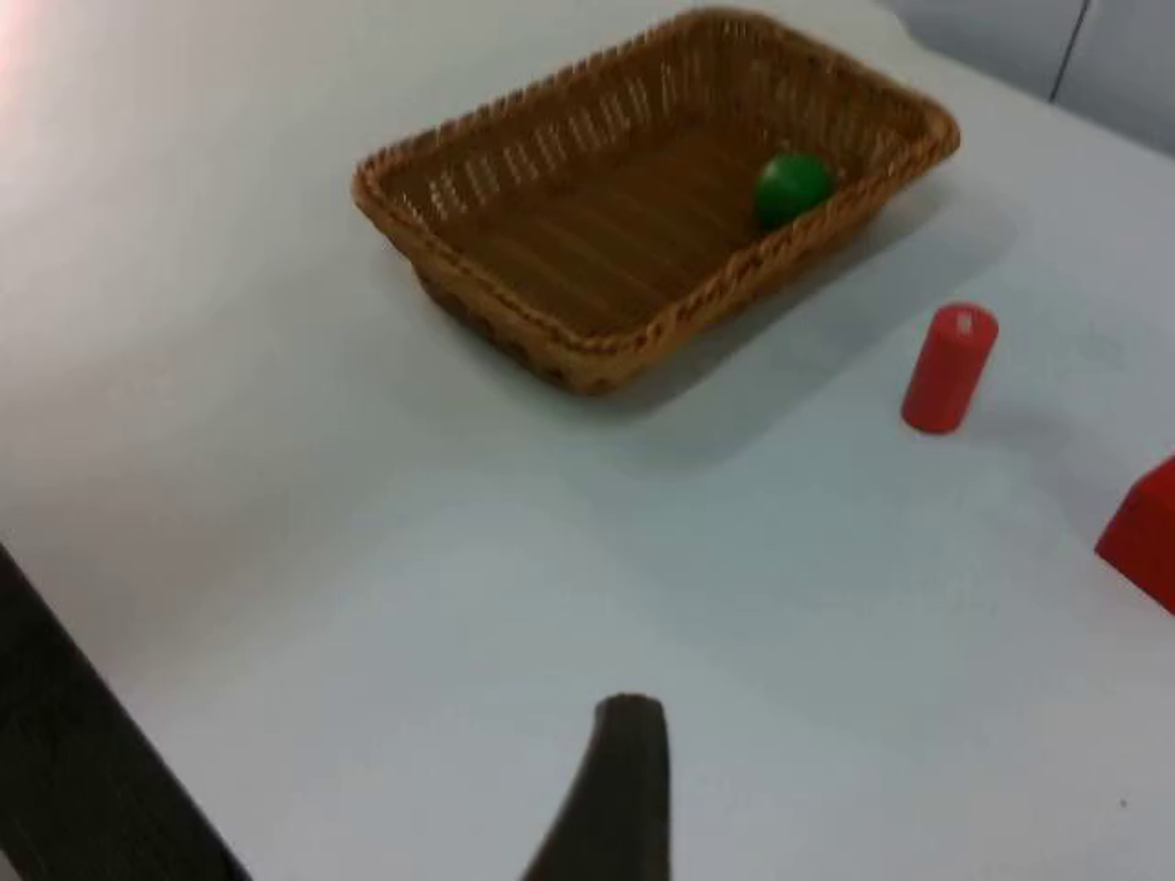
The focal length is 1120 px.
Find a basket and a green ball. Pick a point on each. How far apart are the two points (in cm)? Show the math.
Basket: at (531, 342), depth ≈ 49.8 cm
Green ball: at (792, 184), depth ≈ 59.5 cm
Offset across the image ≈ 16.4 cm
Depth offset = 59.5 − 49.8 = 9.7 cm
Straight-line distance = √(offset across the image² + depth offset²) = √(16.4² + 9.7²) = 19.1 cm
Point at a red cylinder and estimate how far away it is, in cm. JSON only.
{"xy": [950, 368], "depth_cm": 50.6}
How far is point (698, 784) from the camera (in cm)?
41.5
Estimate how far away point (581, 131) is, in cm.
64.9
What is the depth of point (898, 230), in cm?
65.1
